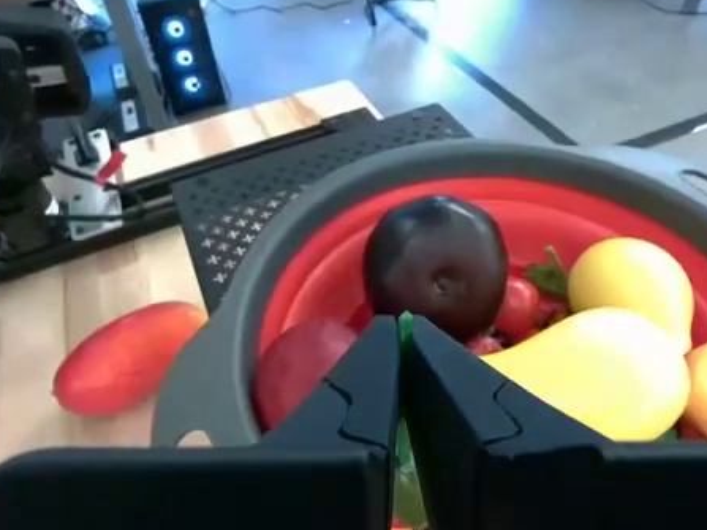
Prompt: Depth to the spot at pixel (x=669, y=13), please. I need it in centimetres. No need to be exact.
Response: 263 centimetres

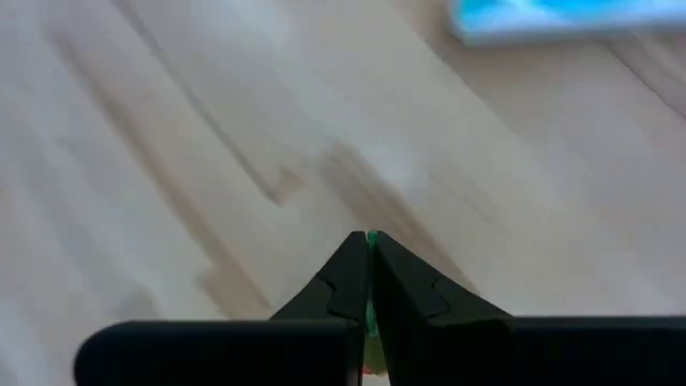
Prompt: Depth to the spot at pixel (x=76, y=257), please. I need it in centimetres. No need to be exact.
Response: 19 centimetres

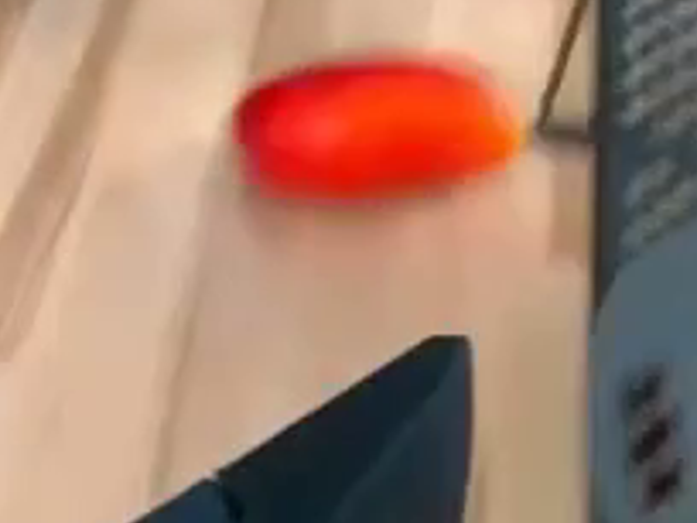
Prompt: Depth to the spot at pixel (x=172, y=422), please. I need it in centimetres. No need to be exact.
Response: 44 centimetres

